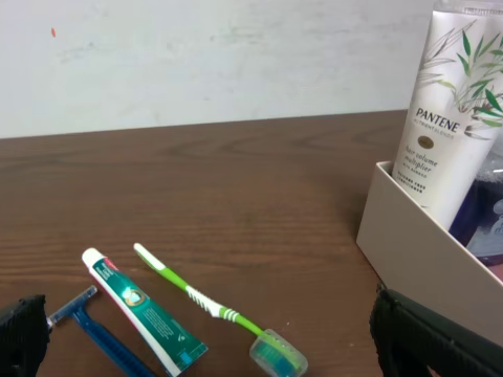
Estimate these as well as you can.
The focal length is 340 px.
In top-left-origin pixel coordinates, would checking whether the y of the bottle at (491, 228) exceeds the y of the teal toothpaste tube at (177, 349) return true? no
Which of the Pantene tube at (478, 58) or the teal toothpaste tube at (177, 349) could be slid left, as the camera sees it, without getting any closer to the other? the teal toothpaste tube
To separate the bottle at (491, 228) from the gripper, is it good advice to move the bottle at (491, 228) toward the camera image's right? yes
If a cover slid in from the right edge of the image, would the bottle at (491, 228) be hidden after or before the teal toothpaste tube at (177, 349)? before
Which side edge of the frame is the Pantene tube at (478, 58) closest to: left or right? right
